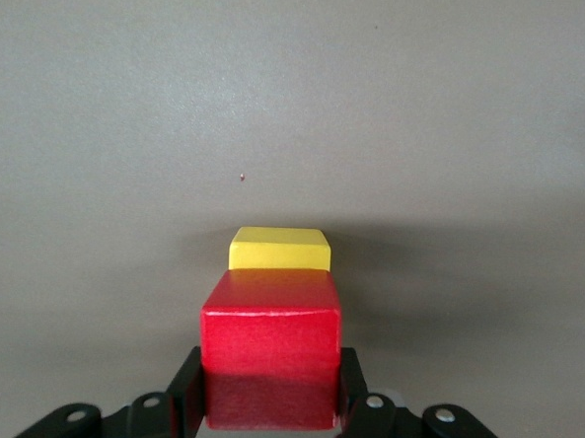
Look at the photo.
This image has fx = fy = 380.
### Which is farther away in this picture, the spot at (290, 106) or the yellow cube at pixel (279, 250)? Answer in a sentence.
Of the spot at (290, 106) and the yellow cube at pixel (279, 250), the more remote from the camera is the spot at (290, 106).

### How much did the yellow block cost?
Can't tell from the photo

### Report the depth value at the spot at (74, 8). Use centimetres. No need to be exact. Answer in a sentence.
Relative to the camera, the spot at (74, 8) sits at a depth of 20 centimeters.

### Compute the depth of the spot at (371, 366) in camera coordinates. Use centimetres. No need to be exact. Answer in a sentence.
The spot at (371, 366) is at a depth of 24 centimeters.

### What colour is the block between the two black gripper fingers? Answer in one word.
Red

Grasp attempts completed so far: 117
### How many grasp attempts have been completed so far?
117 grasp attempts

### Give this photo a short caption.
Gripper and two blocks on a grey surface

### what is distance between the spot at (74, 8) and the spot at (8, 313)
Use centimetres. No need to be exact. Answer in a sentence.
As the crow flies, the spot at (74, 8) to the spot at (8, 313) is 18 centimeters.

